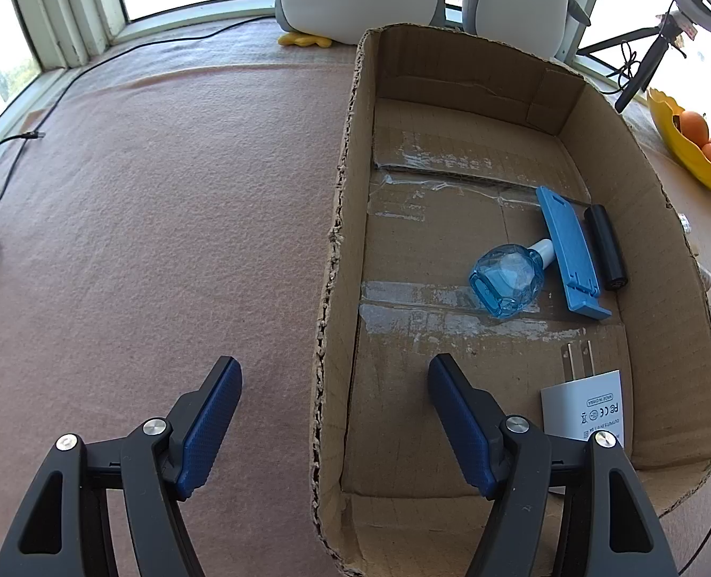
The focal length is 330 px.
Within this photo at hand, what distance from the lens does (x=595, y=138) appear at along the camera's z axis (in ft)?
0.54

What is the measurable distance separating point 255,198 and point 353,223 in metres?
0.08

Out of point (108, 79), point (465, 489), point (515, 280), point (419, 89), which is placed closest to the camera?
point (465, 489)

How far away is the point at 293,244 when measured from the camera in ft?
0.50

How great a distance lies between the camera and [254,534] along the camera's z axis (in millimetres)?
96

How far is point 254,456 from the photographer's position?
11.1cm

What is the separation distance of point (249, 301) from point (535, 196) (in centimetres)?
17.2

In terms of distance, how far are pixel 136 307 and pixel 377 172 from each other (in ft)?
0.47

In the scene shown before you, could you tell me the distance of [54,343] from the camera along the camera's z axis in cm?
11.8

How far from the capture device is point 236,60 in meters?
0.24

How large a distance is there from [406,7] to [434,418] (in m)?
0.33

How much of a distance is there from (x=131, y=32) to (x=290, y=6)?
0.961ft

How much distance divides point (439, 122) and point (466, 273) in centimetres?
11.5

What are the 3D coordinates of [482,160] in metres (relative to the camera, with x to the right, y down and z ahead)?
(0.080, -0.078, 0.182)

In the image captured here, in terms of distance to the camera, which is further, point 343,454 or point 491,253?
point 491,253

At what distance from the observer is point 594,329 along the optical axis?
0.450ft

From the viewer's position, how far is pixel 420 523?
9.6 centimetres

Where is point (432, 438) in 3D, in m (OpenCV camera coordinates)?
(0.030, 0.057, 0.114)

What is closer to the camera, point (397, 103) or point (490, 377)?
point (490, 377)

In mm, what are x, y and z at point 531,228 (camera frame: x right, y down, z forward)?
(99, -33, 163)

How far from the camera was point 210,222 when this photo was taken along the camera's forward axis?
6.13 inches

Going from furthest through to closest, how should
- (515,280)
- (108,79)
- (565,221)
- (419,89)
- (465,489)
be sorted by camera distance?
(108,79) → (419,89) → (565,221) → (515,280) → (465,489)

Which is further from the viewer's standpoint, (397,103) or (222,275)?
(397,103)
